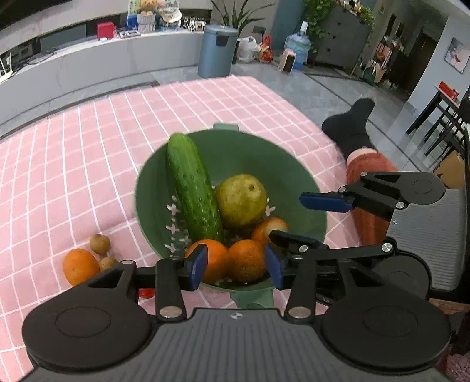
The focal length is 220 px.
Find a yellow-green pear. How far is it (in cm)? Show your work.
Pixel: (241, 200)
Endpoints: (235, 175), (248, 225)
Size in pixels = √((248 - 235)² + (225 - 175)²) = 52 px
True size ≈ 5.7 cm
Distance = focal length · true size / size in pixels = 220 · 5.7 / 52 = 24.1 cm
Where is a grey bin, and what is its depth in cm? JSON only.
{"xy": [217, 50], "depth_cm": 124.3}
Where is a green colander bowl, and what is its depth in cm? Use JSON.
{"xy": [293, 176], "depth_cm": 26.4}
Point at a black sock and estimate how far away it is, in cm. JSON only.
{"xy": [355, 129], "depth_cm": 40.8}
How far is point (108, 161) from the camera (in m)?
0.30
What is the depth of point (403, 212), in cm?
11.9
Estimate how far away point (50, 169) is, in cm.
26.5
